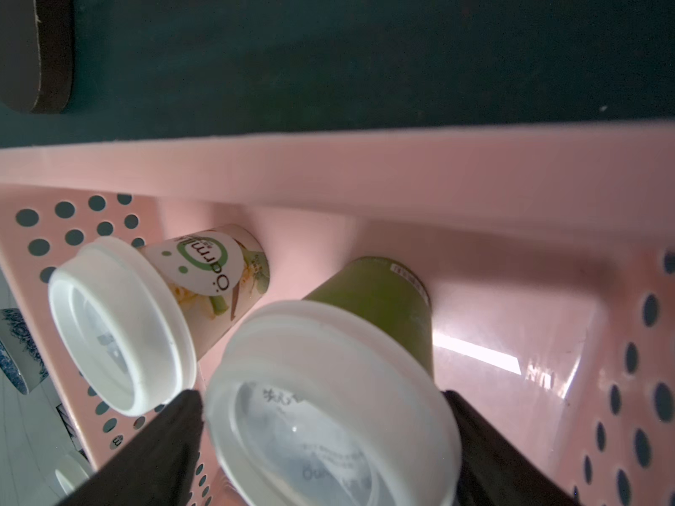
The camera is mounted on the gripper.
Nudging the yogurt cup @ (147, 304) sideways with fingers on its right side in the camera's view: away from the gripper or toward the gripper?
Away from the gripper.

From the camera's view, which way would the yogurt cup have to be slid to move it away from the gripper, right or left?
Left.

